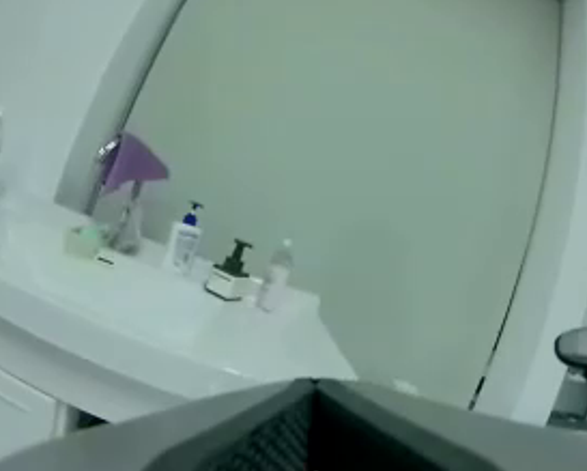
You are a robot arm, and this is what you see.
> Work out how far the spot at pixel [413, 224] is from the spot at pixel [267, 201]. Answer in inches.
Around 19.5 inches, point to point.
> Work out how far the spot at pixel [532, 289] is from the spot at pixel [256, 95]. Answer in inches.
Around 47.8 inches, point to point.
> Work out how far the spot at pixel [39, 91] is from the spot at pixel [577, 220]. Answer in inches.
Around 71.8 inches, point to point.
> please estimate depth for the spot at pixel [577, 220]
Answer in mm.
934 millimeters.
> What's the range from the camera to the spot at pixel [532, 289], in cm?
I'd estimate 103.4 centimeters.
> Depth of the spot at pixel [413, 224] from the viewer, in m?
1.051 meters or so.
